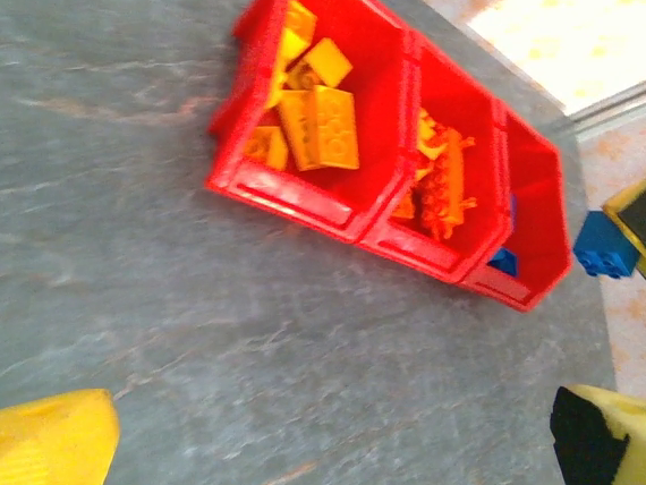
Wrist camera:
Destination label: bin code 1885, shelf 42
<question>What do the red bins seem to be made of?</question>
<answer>Shiny plastic</answer>
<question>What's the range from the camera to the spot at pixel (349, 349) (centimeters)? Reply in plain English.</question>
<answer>34.6 cm, roughly.</answer>
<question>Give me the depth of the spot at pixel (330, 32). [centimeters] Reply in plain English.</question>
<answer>It's about 36.2 cm away.</answer>
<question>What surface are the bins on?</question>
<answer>They are on a grey surface with a marbled, stone-like pattern.</answer>
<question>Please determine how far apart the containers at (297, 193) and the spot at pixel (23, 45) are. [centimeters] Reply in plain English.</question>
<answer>About 17.9 cm, straight-line.</answer>
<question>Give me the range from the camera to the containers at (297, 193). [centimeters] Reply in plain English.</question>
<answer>Roughly 29.7 cm from the viewpoint.</answer>
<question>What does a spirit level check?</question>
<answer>A spirit level checks whether a surface is perfectly horizontal or vertical.</answer>
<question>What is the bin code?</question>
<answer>The bin code is 1885.</answer>
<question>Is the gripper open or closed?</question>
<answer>The gripper is open, with its fingers wide apart.</answer>
